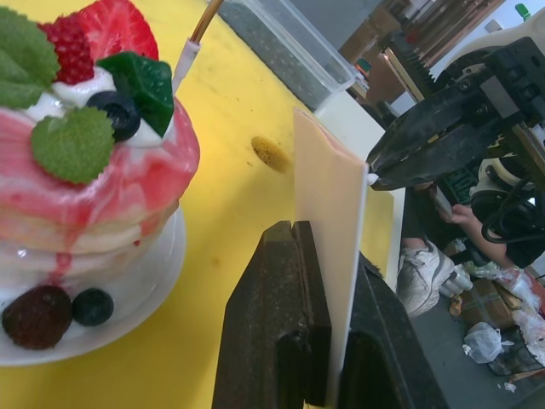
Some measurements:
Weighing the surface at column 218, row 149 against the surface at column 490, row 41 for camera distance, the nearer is the surface at column 490, row 41.
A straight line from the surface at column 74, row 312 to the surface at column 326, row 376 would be 92 millimetres long.
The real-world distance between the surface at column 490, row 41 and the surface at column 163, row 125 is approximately 167 millimetres.
